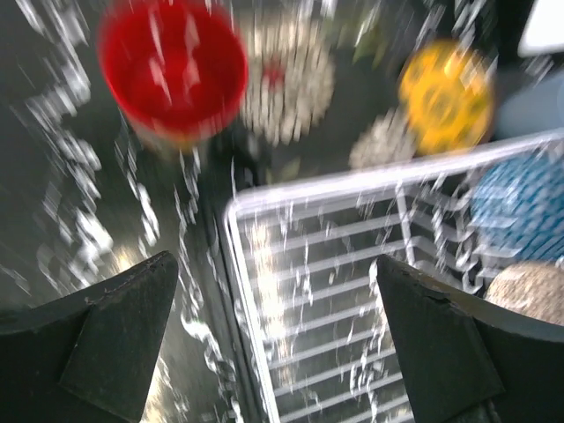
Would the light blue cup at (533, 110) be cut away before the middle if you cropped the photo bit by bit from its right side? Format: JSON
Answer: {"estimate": "yes"}
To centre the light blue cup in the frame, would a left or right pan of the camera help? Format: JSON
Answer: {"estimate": "right"}
